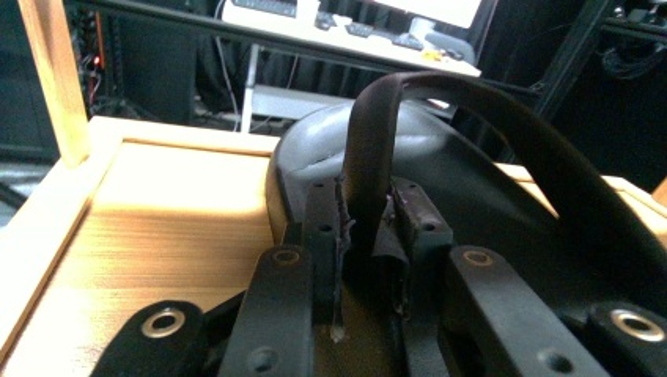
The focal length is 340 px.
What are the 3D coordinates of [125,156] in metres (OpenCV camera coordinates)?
(-0.111, -0.017, 0.181)

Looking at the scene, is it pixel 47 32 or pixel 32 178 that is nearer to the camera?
pixel 47 32

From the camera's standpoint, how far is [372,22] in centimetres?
165.0

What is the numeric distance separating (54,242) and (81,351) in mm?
46

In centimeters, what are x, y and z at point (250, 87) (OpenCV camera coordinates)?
(-37.9, -46.7, 156.6)

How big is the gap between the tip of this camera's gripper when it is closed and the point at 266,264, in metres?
0.050

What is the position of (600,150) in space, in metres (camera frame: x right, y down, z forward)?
(0.928, -0.135, 1.179)

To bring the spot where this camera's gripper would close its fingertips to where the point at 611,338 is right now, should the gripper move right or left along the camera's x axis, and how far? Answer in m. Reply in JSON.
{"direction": "right", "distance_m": 0.035}

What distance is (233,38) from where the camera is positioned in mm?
1010

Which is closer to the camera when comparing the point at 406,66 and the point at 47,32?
the point at 47,32

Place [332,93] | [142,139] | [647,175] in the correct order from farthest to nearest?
[332,93] → [647,175] → [142,139]

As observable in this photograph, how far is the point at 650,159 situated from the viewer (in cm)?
106.8

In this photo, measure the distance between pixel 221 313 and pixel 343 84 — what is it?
7.143ft

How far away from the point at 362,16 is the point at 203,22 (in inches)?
35.81

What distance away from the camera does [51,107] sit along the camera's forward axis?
141 mm

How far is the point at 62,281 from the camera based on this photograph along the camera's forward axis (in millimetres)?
115

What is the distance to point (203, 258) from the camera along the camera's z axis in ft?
0.456

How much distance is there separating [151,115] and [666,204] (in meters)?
1.854

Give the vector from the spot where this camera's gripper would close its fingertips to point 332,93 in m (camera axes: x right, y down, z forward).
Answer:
(-0.015, -0.605, 2.025)

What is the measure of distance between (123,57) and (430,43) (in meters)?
1.435

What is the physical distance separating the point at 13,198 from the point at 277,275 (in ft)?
4.166

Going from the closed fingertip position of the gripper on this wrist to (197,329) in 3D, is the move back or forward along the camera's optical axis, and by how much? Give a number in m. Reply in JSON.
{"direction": "back", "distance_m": 0.057}

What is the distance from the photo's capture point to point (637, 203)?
1.042 feet

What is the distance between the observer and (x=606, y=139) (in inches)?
45.64

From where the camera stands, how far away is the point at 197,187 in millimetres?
175

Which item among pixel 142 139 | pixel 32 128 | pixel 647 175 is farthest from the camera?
pixel 32 128

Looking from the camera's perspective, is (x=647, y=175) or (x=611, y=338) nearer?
(x=611, y=338)
